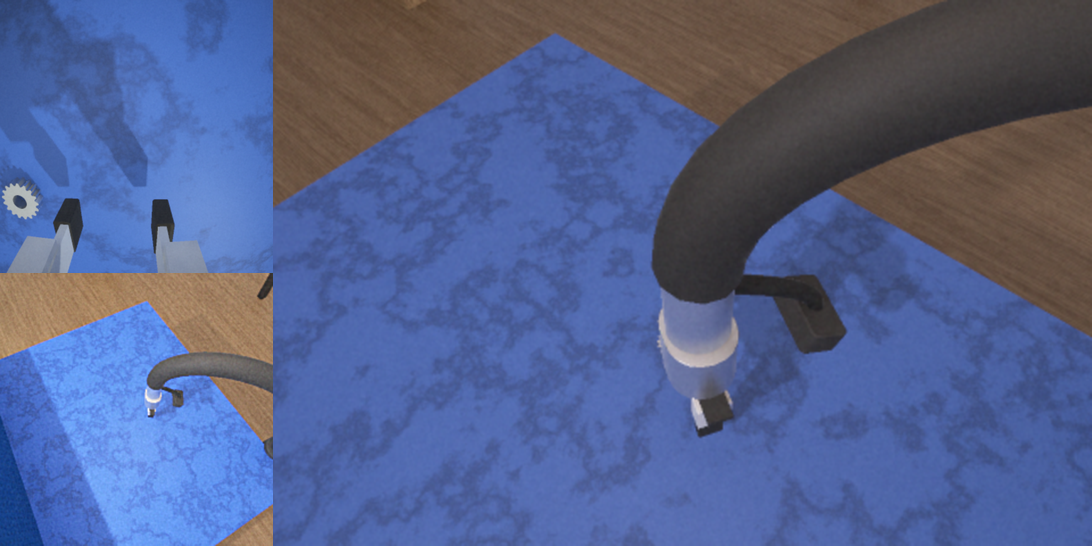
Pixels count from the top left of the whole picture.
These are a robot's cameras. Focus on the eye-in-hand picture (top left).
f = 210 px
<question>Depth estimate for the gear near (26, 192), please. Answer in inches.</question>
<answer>5.1in</answer>
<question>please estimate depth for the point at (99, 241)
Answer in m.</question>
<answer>0.154m</answer>
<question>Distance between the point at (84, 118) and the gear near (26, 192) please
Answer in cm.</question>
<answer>6.6cm</answer>
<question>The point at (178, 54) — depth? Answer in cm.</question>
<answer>11.8cm</answer>
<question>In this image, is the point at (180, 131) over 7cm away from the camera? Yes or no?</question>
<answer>yes</answer>
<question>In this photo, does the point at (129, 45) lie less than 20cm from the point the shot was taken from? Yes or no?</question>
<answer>yes</answer>
